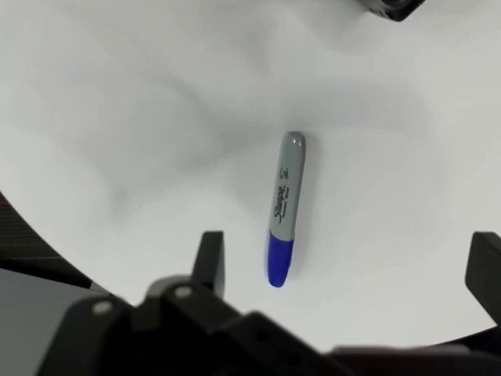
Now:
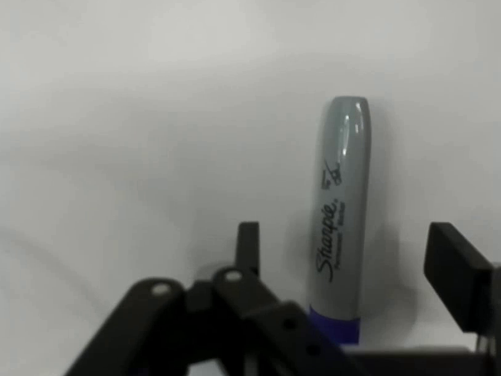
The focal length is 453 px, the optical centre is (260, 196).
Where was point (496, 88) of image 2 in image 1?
[377, 126]
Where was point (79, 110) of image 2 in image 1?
[150, 126]
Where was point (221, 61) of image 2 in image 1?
[226, 106]
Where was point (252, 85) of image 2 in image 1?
[242, 119]
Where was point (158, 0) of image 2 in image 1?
[193, 74]
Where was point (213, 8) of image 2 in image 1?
[223, 79]
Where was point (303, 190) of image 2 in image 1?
[267, 170]
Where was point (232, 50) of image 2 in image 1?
[232, 101]
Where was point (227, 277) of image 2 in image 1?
on the gripper
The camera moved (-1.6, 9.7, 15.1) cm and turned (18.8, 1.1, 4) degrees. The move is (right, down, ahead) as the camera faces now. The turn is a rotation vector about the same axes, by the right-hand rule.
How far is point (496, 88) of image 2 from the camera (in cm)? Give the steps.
Same point in image 1: (377, 126)
Lens distortion: small
With the camera's turn undone = (377, 126) rotated by (-18.8, -1.1, -4) degrees = (368, 268)
Parallax in y = 268 − 88 = 180 px
Pixels from centre = 268 − 196 = 72 px
Depth = (focal length × move down − pixels from centre × move ahead) / parallax = (453 × 9.7 − 72 × 15.1) / 180 = (4394.1 − 1087.2) / 180 = 3306.9 / 180 = 18.4 cm
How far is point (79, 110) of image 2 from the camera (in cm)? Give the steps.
Same point in image 1: (150, 126)
Lens distortion: small
With the camera's turn undone = (150, 126) rotated by (-18.8, -1.1, -4) degrees = (141, 284)
Parallax in y = 284 − 110 = 174 px
Pixels from centre = 284 − 196 = 88 px
Depth = (focal length × move down − pixels from centre × move ahead) / parallax = (453 × 9.7 − 88 × 15.1) / 174 = (4394.1 − 1328.8) / 174 = 3065.3 / 174 = 17.6 cm
